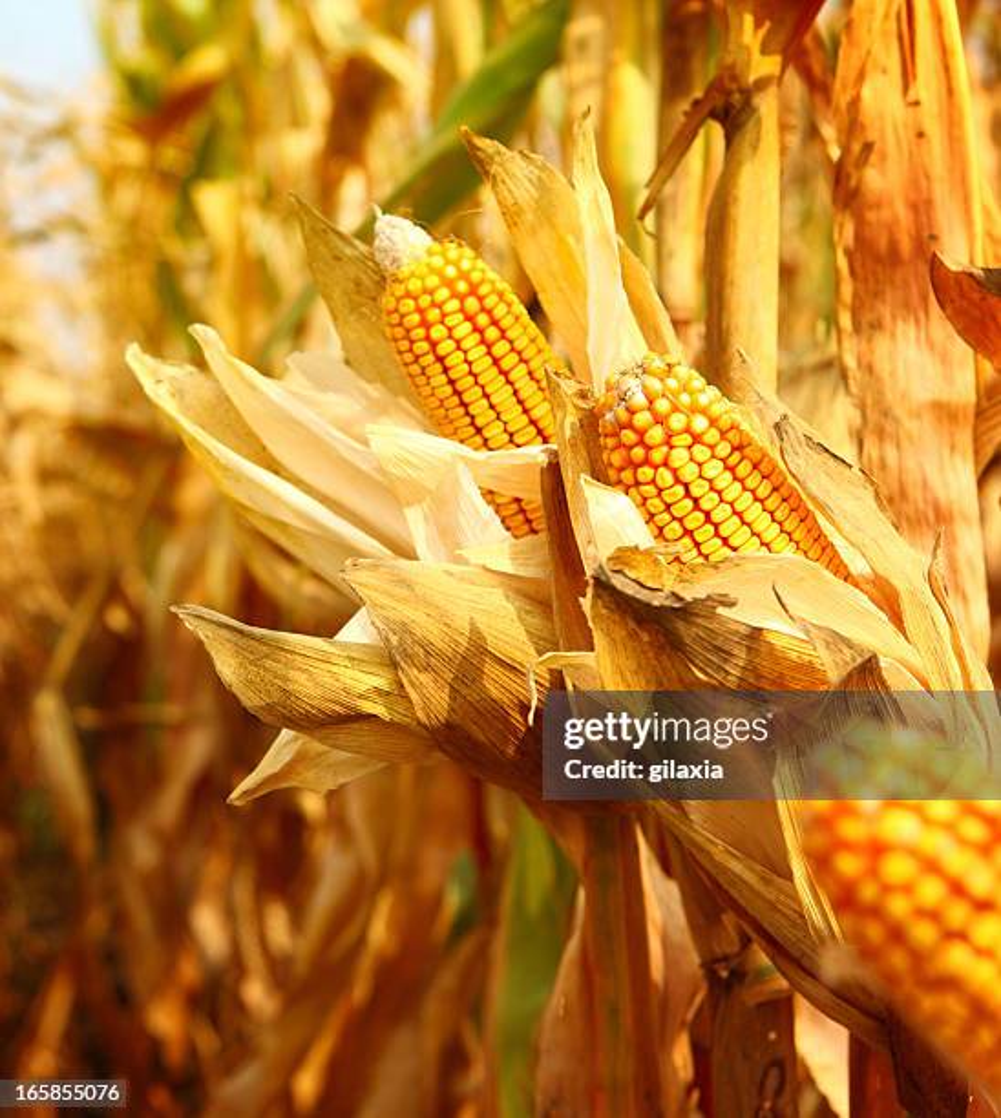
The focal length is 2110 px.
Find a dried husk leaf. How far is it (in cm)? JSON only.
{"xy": [603, 269], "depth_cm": 78.8}
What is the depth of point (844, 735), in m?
0.68
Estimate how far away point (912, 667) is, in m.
0.71
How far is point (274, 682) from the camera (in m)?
0.74
